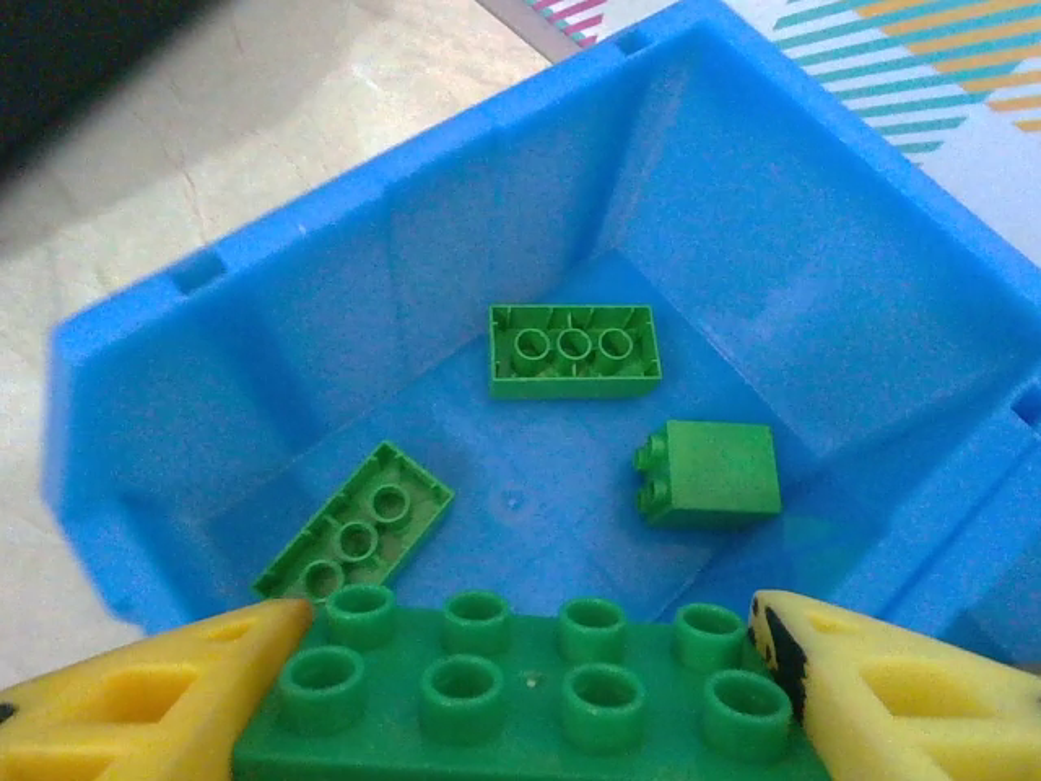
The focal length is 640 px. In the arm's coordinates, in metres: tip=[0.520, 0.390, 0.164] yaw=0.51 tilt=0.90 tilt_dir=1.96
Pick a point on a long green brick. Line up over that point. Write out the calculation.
Long green brick: at (472, 690)
Where the gripper would land: (523, 633)
Gap right in the image ≈ -0.009 m
Gap up in the image ≈ -0.008 m
Image right, in the arm's axes = (cos(yaw), sin(yaw)) = (cos(0.51), sin(0.51)) = (0.873, 0.488)
Image up, in the arm's axes = (-sin(yaw), cos(yaw)) = (-0.488, 0.873)
Move = gap right · image right + gap up · image up = -0.009 · (0.873, 0.488) + (-0.008) · (-0.488, 0.873) = (-0.004, -0.011) m
New position = tip + move = (0.520, 0.390) + (-0.004, -0.011) = (0.516, 0.379) m
Distance to move = √((-0.004)² + (-0.011)²) = 0.012 m
Lined up already (within 0.02 m)? 0.012 < 0.02, so yes
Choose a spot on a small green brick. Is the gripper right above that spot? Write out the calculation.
Small green brick: at (709, 472)
Where the gripper would land: (523, 633)
Gap right in the image ≈ 0.080 m
Gap up in the image ≈ 0.059 m
Image right, in the arm's axes = (cos(yaw), sin(yaw)) = (cos(0.51), sin(0.51)) = (0.873, 0.488)
Image up, in the arm's axes = (-sin(yaw), cos(yaw)) = (-0.488, 0.873)
Move = gap right · image right + gap up · image up = 0.080 · (0.873, 0.488) + 0.059 · (-0.488, 0.873) = (0.041, 0.091) m
New position = tip + move = (0.520, 0.390) + (0.041, 0.091) = (0.561, 0.481) m
Distance to move = √(0.041² + 0.091²) = 0.100 m
Lined up (within 0.02 m)? 0.100 ≥ 0.02, so no
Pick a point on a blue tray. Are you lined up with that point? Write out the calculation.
Blue tray: at (674, 171)
Where the gripper would land: (523, 633)
Gap right in the image ≈ 0.068 m
Gap up in the image ≈ 0.162 m
Image right, in the arm's axes = (cos(yaw), sin(yaw)) = (cos(0.51), sin(0.51)) = (0.873, 0.488)
Image up, in the arm's axes = (-sin(yaw), cos(yaw)) = (-0.488, 0.873)
Move = gap right · image right + gap up · image up = 0.068 · (0.873, 0.488) + 0.162 · (-0.488, 0.873) = (-0.020, 0.175) m
New position = tip + move = (0.520, 0.390) + (-0.020, 0.175) = (0.500, 0.565) m
Distance to move = √((-0.020)² + 0.175²) = 0.176 m
Lined up (within 0.02 m)? 0.176 ≥ 0.02, so no
